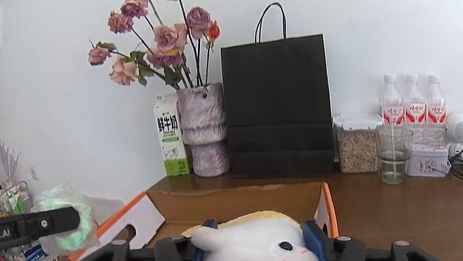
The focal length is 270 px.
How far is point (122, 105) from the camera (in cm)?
84.8
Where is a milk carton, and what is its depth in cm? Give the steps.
Location: (167, 115)
Edges: (164, 96), (177, 175)
Size in the image = sqrt((177 - 164)^2 + (175 - 96)^2) = 80 px
Physical size: about 22.9 cm
Depth = focal length * physical size / size in the image = 270 * 22.9 / 80 = 77.3 cm
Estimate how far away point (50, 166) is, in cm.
110.2
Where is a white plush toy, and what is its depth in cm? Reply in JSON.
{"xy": [261, 259], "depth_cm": 9.7}
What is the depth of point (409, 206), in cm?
43.4
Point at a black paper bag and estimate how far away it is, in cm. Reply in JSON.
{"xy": [277, 96], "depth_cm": 60.2}
